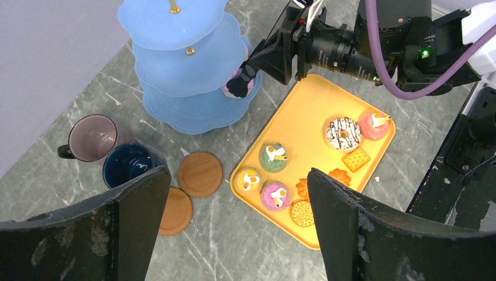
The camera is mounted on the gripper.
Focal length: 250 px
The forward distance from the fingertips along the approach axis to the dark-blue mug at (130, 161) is 19.3 cm.
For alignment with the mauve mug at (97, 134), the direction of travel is left.
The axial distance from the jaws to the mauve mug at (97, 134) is 23.7 cm.
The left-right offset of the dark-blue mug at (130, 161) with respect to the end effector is 22.0 cm left.
